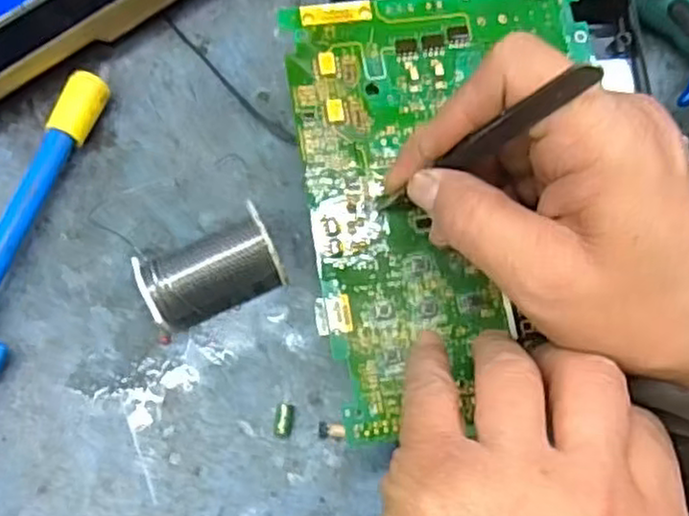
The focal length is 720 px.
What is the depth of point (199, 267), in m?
0.312
